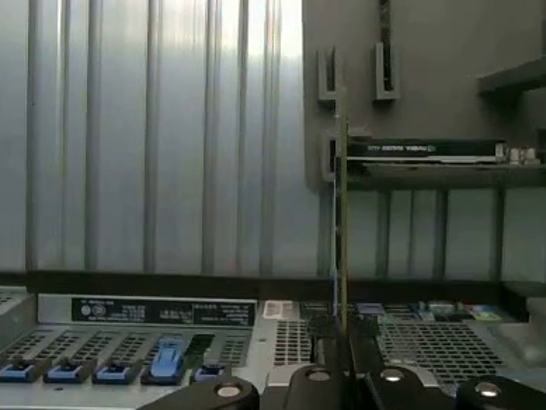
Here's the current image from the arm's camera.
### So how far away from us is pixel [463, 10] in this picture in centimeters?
roughly 35.0 centimeters

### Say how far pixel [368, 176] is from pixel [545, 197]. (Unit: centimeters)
roughly 12.8 centimeters

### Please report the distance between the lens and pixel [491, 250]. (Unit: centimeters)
roughly 37.5 centimeters

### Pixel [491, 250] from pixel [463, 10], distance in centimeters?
roughly 16.4 centimeters

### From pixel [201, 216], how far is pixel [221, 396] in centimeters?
roughly 27.9 centimeters

